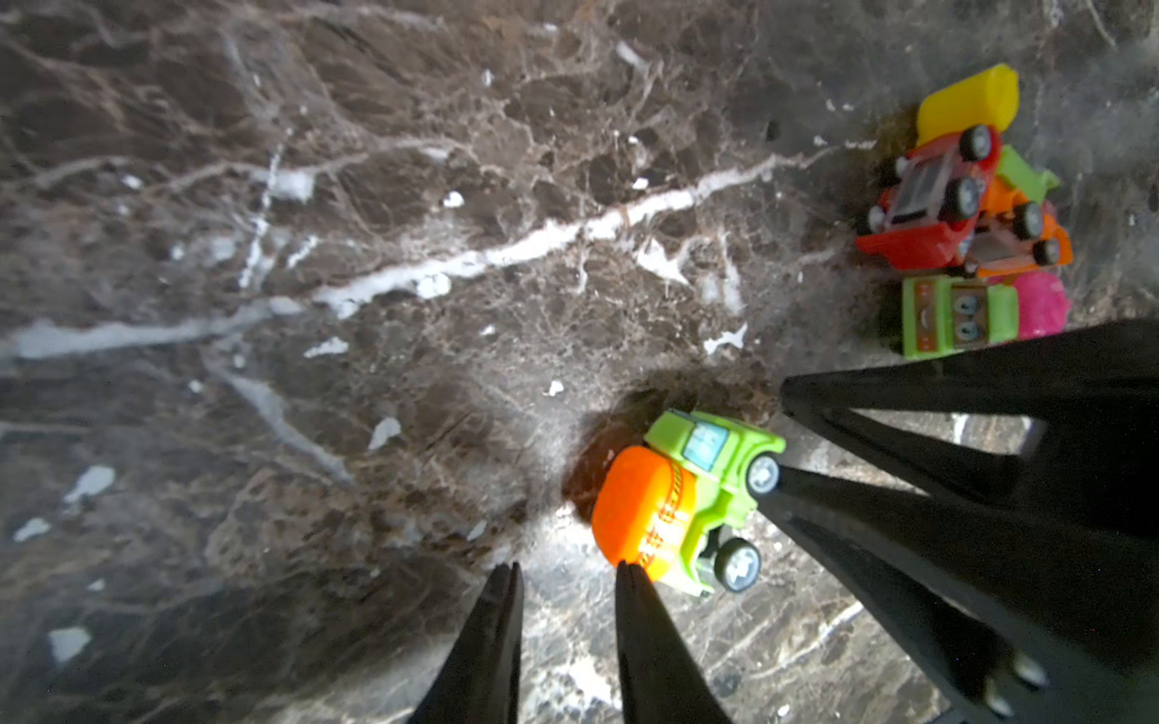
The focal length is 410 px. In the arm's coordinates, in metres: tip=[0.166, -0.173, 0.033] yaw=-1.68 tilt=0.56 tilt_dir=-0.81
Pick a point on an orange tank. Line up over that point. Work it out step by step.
Orange tank: at (684, 495)
Spot straight below the gripper: (538, 534)
Gap right in the image ≈ 0.031 m
Gap up in the image ≈ 0.016 m
Image right, in the arm's axes = (cos(yaw), sin(yaw)) = (cos(-1.68), sin(-1.68)) = (-0.109, -0.994)
Image up, in the arm's axes = (-sin(yaw), cos(yaw)) = (0.994, -0.109)
Move = gap right · image right + gap up · image up = 0.031 · (-0.109, -0.994) + 0.016 · (0.994, -0.109) = (0.013, -0.033) m
Target = tip + move = (0.166, -0.173) + (0.013, -0.033) = (0.179, -0.206) m
Length of the move = √(0.013² + (-0.033)²) = 0.035 m
Already lined up (within 0.02 m)? 0.035 ≥ 0.02, so no
